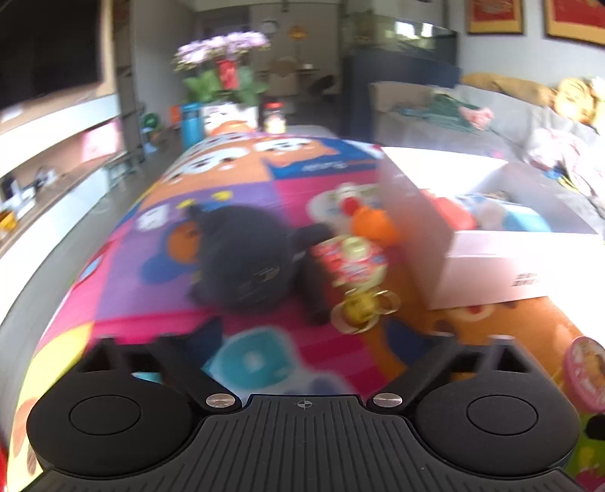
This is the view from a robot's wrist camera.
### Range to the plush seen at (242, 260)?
0.168 m

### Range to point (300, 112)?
3.596 m

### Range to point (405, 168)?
0.311 m

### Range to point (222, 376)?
0.153 m

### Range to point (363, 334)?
0.180 m

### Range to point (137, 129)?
2.197 m

